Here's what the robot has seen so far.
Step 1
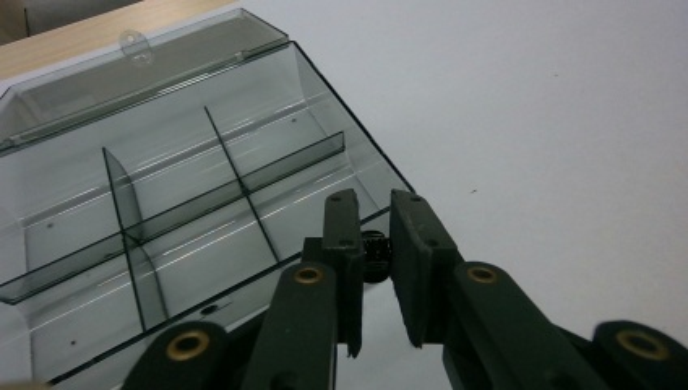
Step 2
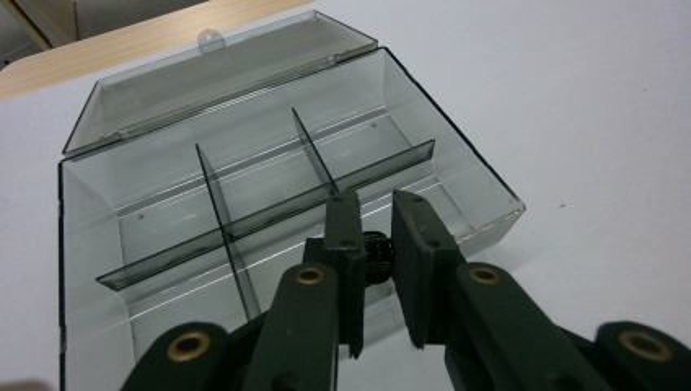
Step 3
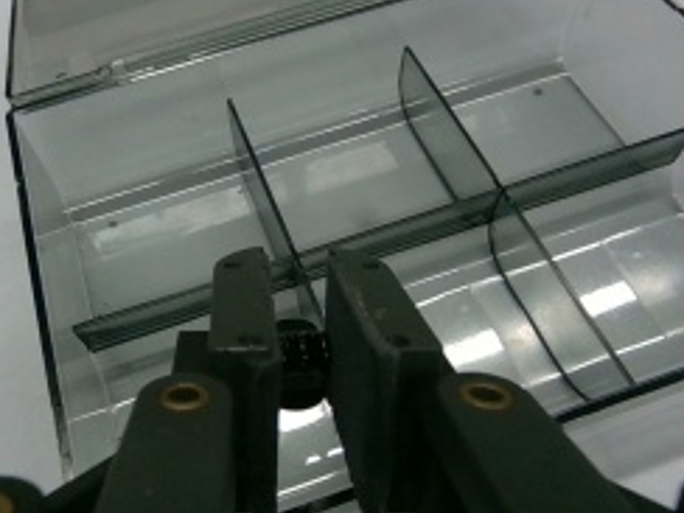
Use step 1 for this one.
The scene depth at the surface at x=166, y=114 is 22.7 centimetres.
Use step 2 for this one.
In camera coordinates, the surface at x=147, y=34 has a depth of 34.0 centimetres.
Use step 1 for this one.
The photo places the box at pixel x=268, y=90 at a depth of 23.9 centimetres.
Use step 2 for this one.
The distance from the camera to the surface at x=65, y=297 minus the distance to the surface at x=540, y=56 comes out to -12.3 centimetres.
